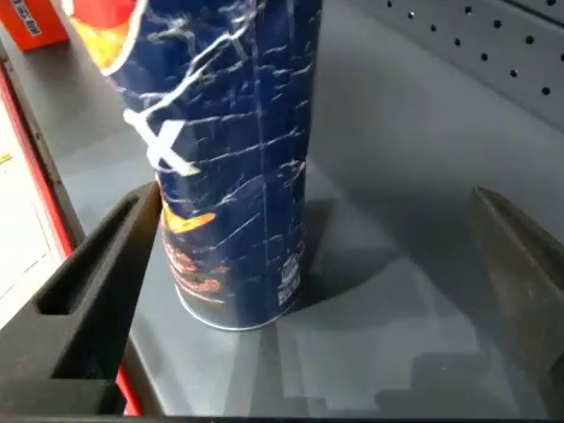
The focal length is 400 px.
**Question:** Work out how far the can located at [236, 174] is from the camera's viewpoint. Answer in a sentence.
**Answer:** The camera's distance to the can located at [236, 174] comes out to 12 cm.

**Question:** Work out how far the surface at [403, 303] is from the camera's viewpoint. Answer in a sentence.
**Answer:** The camera's distance to the surface at [403, 303] comes out to 21 cm.

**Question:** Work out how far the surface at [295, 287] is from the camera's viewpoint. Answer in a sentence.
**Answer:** The camera's distance to the surface at [295, 287] comes out to 20 cm.

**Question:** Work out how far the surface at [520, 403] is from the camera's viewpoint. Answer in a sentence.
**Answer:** The camera's distance to the surface at [520, 403] comes out to 18 cm.

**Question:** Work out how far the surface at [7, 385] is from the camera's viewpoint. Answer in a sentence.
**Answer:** The camera's distance to the surface at [7, 385] comes out to 6 cm.

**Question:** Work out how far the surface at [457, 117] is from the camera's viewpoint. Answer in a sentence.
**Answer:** The camera's distance to the surface at [457, 117] comes out to 29 cm.

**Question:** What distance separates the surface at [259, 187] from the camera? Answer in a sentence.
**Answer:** The camera sees the surface at [259, 187] at a depth of 12 cm.

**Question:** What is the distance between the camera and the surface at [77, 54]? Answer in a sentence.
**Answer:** From where the picture was taken, the surface at [77, 54] is about 34 cm away.

